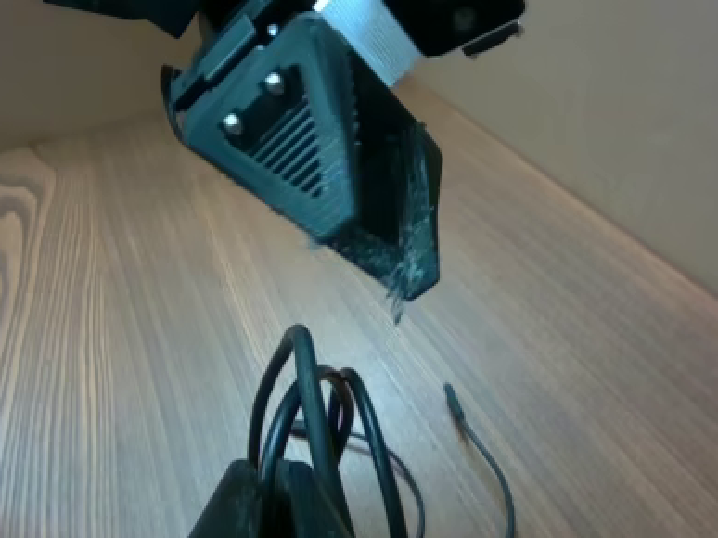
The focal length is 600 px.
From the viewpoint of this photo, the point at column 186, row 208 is 70.9cm away.
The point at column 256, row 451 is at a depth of 43.8cm.
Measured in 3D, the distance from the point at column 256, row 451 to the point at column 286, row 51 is 31.7cm.
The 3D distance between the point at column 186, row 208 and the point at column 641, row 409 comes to 50.9cm.
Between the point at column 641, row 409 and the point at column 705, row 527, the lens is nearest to the point at column 705, row 527.
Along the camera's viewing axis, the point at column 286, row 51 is 20.7cm out.
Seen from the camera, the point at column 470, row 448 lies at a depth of 43.9cm.
